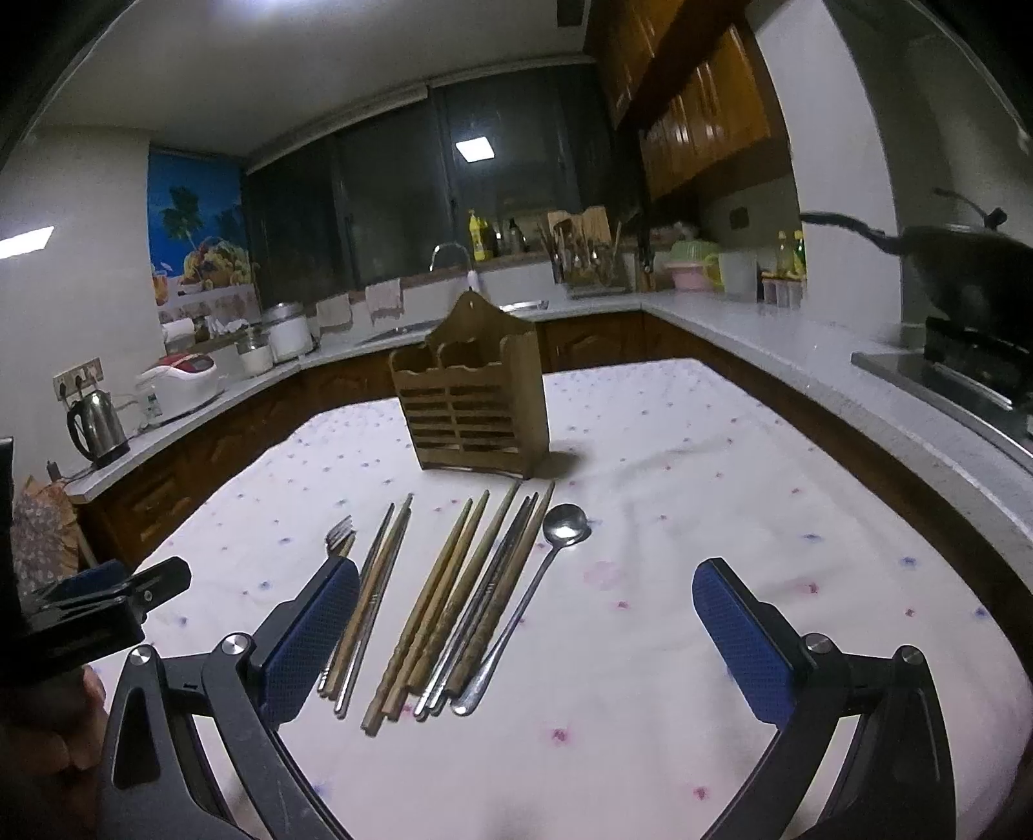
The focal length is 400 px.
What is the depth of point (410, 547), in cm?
31.4
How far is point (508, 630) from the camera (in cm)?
22.1
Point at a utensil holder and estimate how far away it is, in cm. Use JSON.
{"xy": [474, 414], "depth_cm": 38.6}
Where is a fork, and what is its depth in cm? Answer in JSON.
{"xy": [339, 532], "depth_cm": 34.9}
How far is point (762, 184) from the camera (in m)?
1.081
